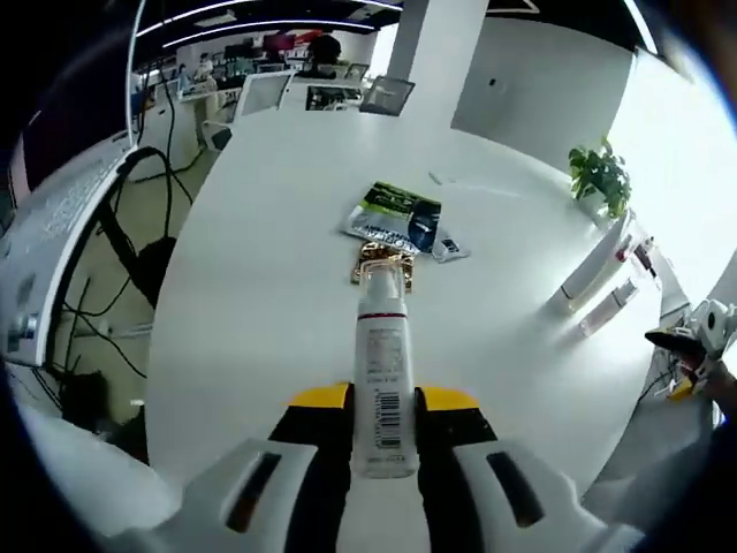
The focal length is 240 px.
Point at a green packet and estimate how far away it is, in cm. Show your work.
Pixel: (395, 218)
Opposite edges: (357, 205), (436, 231)
Span in the image = √((436 − 357)² + (231 − 205)²) = 83 px
Real span ≈ 11.8 cm
Depth = focal length × real span / span in the image = 240 × 11.8 / 83 = 34.1 cm
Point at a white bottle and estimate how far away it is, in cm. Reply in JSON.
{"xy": [385, 449], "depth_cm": 8.4}
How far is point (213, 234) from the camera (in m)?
0.257
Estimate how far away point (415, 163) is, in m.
0.499
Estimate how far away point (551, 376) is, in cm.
21.1
